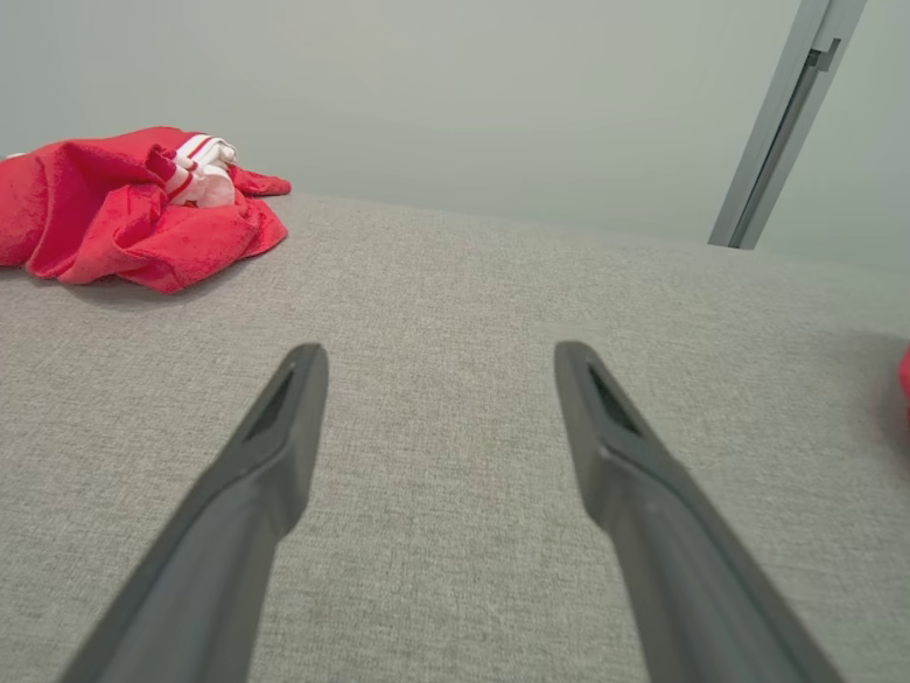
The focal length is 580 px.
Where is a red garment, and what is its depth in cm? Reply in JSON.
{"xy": [63, 213], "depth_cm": 29.2}
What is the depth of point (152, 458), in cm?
21.1
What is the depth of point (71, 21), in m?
0.649
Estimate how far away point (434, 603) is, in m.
0.177
